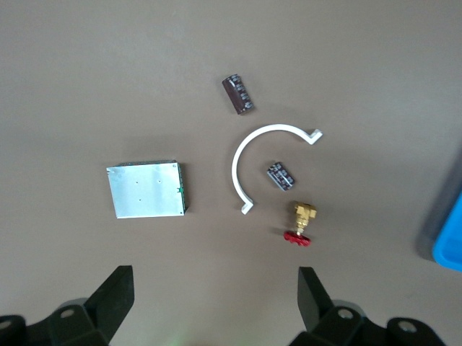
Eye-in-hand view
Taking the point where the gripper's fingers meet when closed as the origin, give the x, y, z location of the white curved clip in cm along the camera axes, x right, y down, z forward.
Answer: (15.1, -13.2, 30.9)
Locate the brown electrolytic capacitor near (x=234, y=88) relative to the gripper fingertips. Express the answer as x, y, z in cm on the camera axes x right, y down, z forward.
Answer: (1.3, -20.6, 29.2)
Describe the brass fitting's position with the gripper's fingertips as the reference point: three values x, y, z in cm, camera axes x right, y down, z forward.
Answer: (14.1, 0.3, 34.1)
